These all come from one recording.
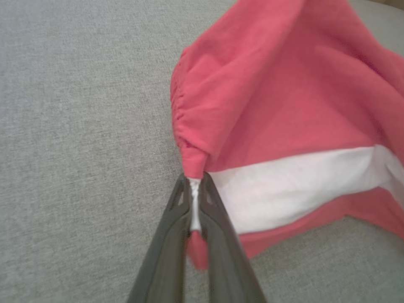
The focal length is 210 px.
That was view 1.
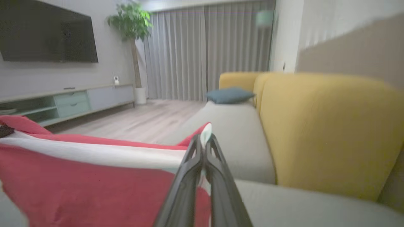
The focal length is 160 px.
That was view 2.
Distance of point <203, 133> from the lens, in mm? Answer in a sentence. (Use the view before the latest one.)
I'd say 91 millimeters.
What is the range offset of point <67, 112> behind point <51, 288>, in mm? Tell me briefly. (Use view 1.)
41 millimeters more distance.
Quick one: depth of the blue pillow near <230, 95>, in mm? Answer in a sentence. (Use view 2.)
It's roughly 1742 millimeters from the lens.
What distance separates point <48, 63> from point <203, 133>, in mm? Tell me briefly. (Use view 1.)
Around 142 millimeters.
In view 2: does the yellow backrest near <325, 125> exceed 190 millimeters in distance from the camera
yep
